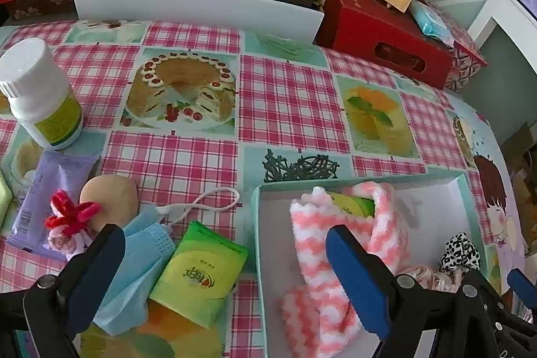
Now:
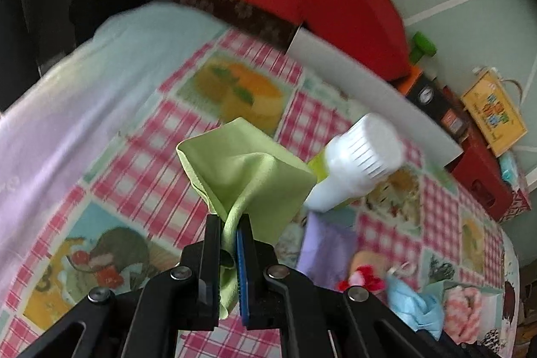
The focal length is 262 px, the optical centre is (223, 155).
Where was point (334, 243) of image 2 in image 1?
[54, 178]
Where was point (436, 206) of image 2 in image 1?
[275, 86]
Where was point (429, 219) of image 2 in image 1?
[258, 106]
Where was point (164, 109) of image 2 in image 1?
out of view
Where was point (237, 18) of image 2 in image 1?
[57, 6]
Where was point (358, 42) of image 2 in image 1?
out of view
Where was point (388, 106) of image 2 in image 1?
[188, 9]
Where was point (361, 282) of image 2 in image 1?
[56, 210]
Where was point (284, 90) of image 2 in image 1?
hidden
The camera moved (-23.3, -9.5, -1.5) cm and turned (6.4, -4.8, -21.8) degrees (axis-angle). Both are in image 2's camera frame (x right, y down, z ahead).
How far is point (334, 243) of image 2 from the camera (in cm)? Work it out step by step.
Match in image 1: (54, 178)
Lens distortion: too large to triangulate
Depth ≈ 21.8 cm
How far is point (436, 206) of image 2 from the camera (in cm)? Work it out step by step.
Match in image 1: (275, 86)
Lens distortion: too large to triangulate
Depth ≈ 30.3 cm
